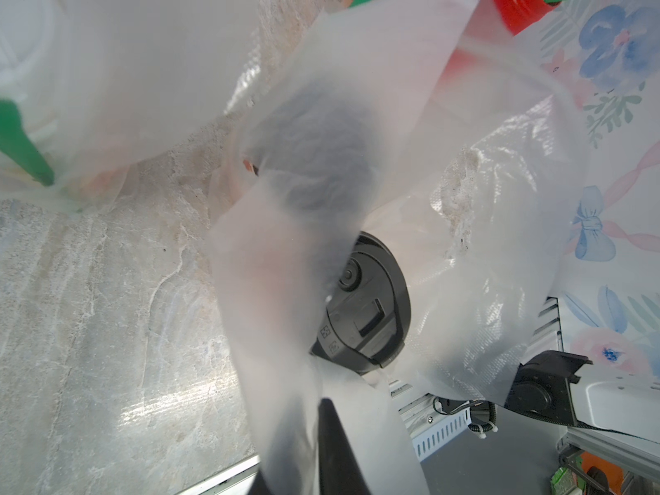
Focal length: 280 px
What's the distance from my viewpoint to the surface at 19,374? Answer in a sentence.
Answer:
That's 21.3 centimeters.
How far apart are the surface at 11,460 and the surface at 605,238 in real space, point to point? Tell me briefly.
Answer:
Roughly 91.0 centimeters in a straight line.
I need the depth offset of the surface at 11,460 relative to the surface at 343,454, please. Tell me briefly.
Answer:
By about 14.1 centimeters.
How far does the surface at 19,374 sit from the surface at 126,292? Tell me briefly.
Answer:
Straight line: 9.6 centimeters.
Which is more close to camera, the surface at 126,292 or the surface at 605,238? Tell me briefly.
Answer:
The surface at 126,292, by the look of it.
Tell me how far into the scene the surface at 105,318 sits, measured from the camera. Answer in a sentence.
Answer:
I'd estimate 24.3 centimeters.
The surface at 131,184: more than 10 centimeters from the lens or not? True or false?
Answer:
True.
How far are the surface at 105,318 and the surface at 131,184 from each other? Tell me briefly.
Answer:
Looks like 12.0 centimeters.
